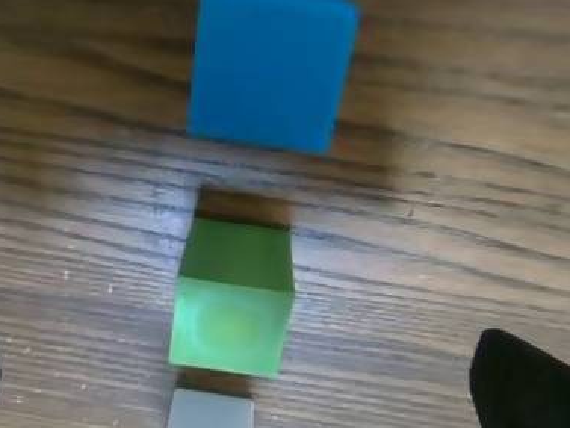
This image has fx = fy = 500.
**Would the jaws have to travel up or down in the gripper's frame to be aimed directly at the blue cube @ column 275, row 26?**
up

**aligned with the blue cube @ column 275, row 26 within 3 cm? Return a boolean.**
false

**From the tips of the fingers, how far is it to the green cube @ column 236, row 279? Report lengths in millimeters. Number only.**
16

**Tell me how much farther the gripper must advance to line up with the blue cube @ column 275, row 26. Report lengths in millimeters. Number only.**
13

